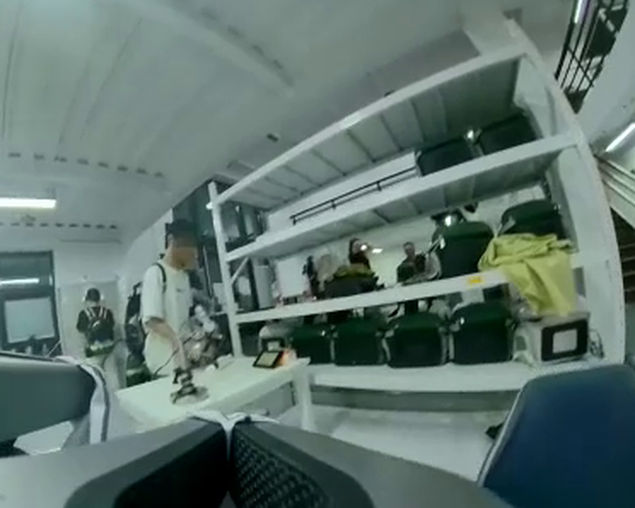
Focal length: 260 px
Prompt: How far back from the lens is the tablecloth @ (168, 399) (feet)? Reply in plain English.
Response: The tablecloth @ (168, 399) is at a depth of 2.4 ft.

Prompt: From where the camera is, is the spot at (422, 418) the more distant one compared to the spot at (72, 207)? Answer yes or no.
Response: no

Prompt: I need to know which is nearer the camera, the spot at (408, 132) or the spot at (441, 270). Reply in plain English.
Response: Depth-wise, of the spot at (408, 132) and the spot at (441, 270), the nearer is the spot at (441, 270).

Prompt: What distance is the spot at (444, 106) from the camera at (feet)? Reply in plain English.
Response: The z-distance from the camera to the spot at (444, 106) is 4.1 ft.

